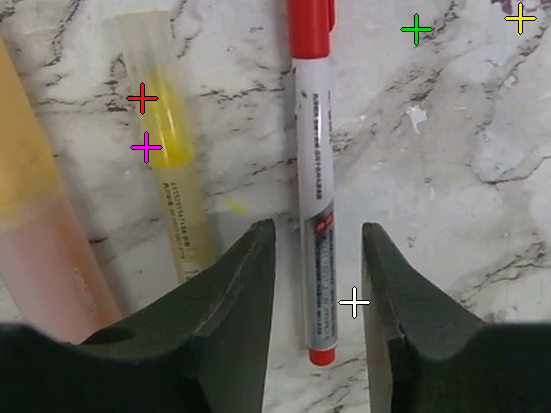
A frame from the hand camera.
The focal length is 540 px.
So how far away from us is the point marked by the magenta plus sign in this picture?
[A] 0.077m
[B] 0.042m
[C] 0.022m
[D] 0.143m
[D] 0.143m

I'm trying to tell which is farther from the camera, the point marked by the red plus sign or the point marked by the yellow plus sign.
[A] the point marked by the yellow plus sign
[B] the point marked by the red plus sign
[A] the point marked by the yellow plus sign

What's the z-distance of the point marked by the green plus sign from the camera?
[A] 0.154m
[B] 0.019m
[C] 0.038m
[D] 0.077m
[A] 0.154m

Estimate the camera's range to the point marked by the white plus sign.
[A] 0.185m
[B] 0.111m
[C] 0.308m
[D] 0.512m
[A] 0.185m

